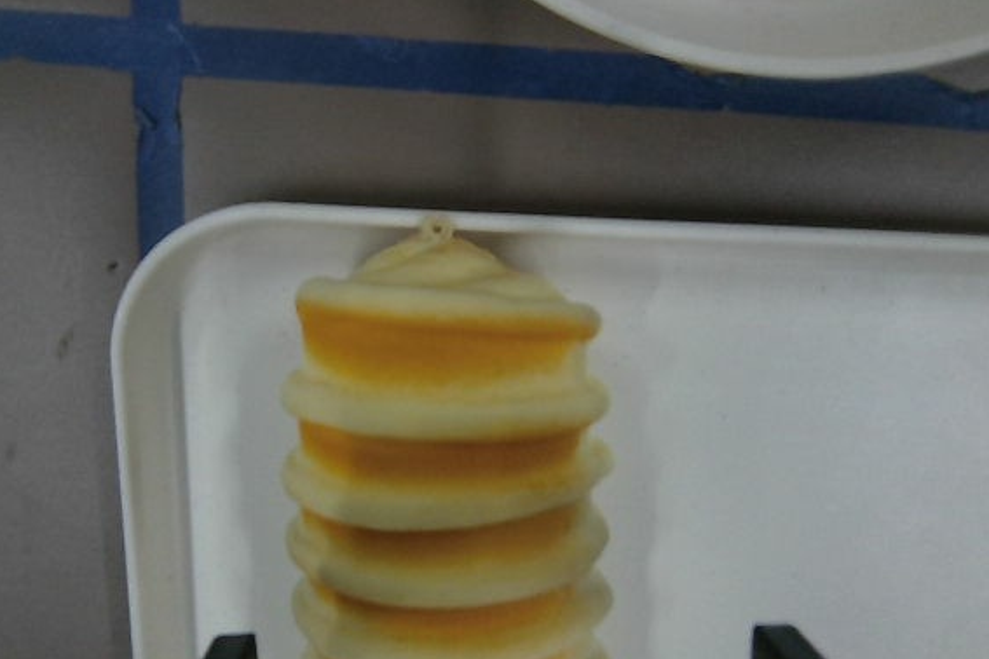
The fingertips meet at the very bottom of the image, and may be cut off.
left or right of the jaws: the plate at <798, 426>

right

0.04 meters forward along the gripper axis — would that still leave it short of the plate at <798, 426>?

no

